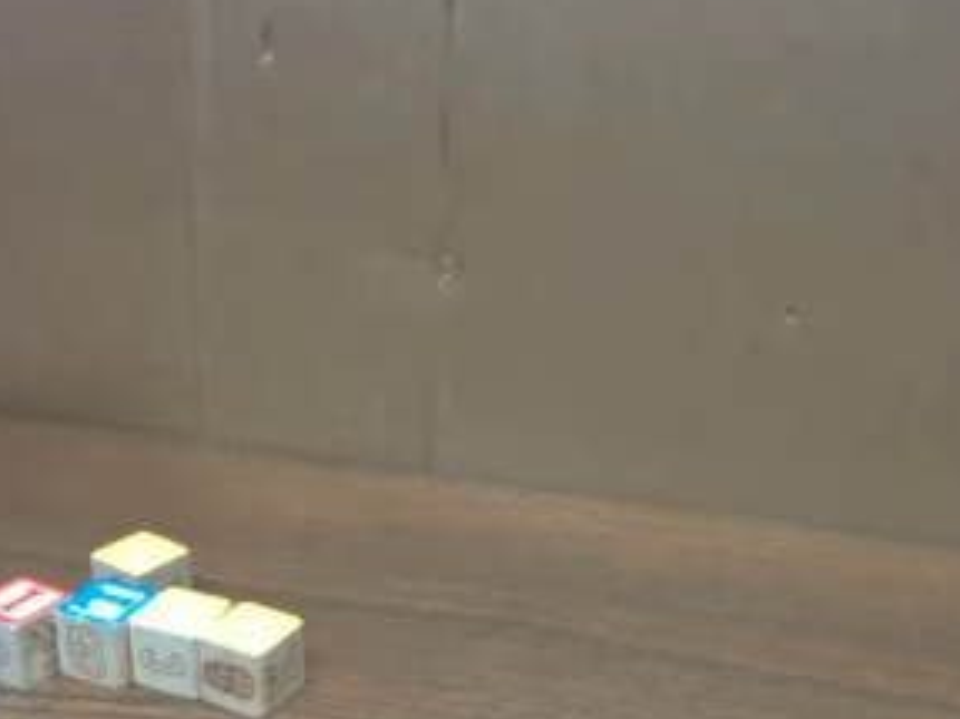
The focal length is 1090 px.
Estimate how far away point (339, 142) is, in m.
0.583
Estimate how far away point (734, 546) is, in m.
0.597
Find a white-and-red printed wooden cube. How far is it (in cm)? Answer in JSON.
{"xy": [11, 630], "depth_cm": 41.5}
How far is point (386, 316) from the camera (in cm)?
61.7
